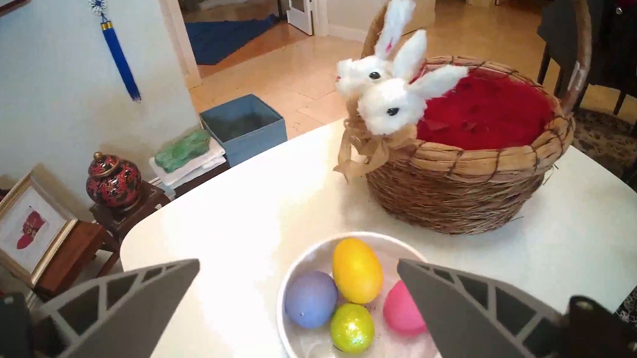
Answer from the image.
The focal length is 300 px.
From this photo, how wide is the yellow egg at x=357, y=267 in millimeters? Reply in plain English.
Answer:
I'd say 40 mm.
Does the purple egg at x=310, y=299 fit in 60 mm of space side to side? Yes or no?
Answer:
yes
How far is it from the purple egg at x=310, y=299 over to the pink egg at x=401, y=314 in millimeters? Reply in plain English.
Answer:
About 71 mm, straight-line.
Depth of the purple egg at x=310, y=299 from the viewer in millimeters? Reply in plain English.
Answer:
Its depth is about 230 mm.
